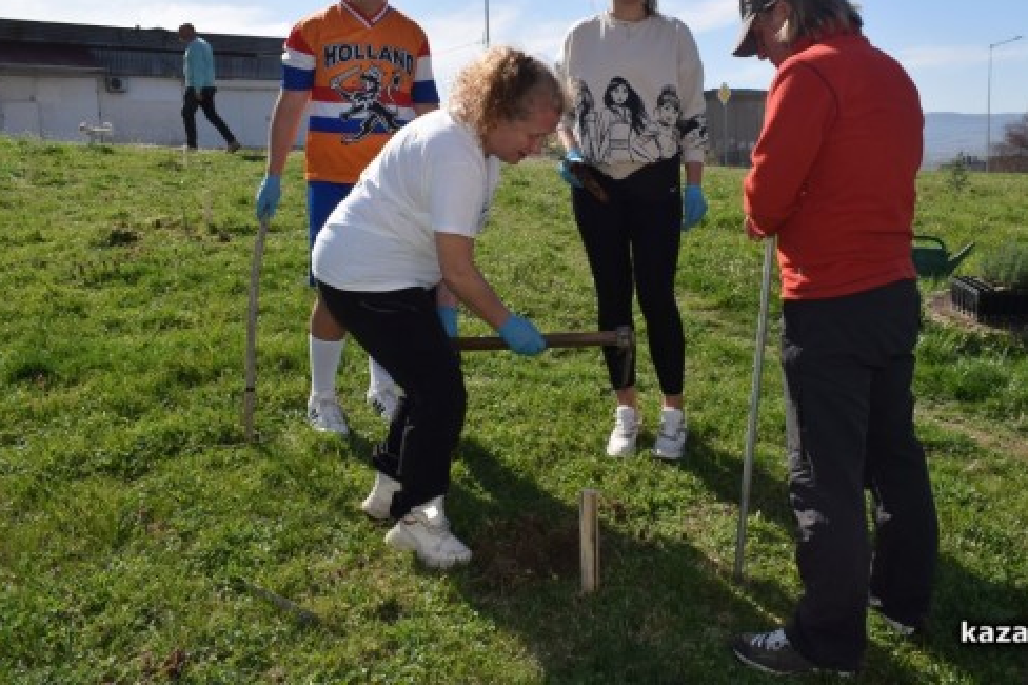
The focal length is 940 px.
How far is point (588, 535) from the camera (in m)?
3.322
